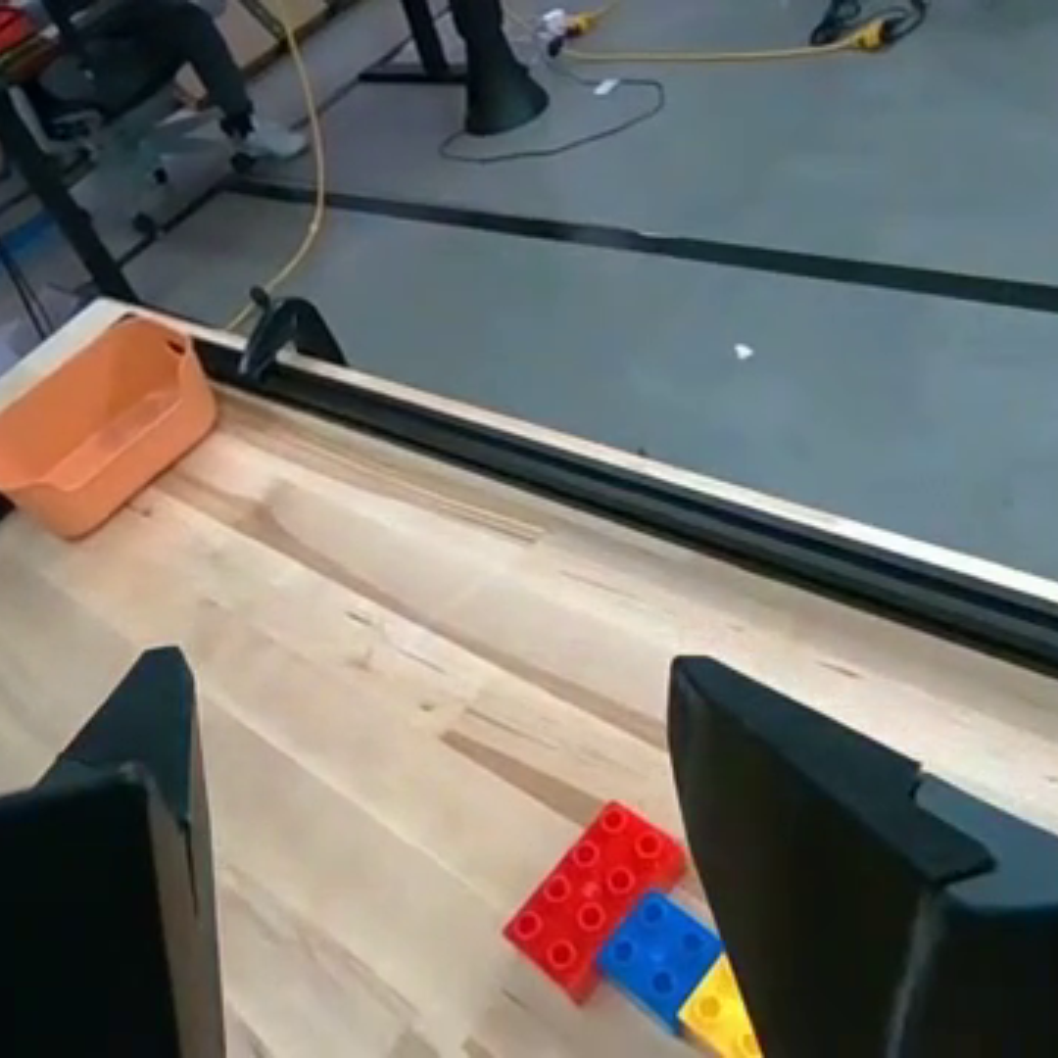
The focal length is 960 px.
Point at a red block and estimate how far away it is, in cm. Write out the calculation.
Position in the image: (624, 862)
Opposite edges: (542, 966), (654, 830)
Span in the image = sqrt((654 - 542)^2 + (966 - 830)^2) = 176 px
True span ≈ 6.1 cm
Depth = focal length * true span / span in the image = 960 * 6.1 / 176 = 33.3 cm
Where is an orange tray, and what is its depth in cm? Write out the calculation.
Position in the image: (107, 421)
Opposite edges: (12, 500), (193, 347)
Span in the image = sqrt((193 - 12)^2 + (500 - 347)^2) = 237 px
True span ≈ 15.9 cm
Depth = focal length * true span / span in the image = 960 * 15.9 / 237 = 64.4 cm
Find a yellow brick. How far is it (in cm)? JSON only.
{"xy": [715, 1003], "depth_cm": 29.9}
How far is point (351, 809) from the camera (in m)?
0.41
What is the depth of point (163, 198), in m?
3.40
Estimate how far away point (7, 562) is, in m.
0.63
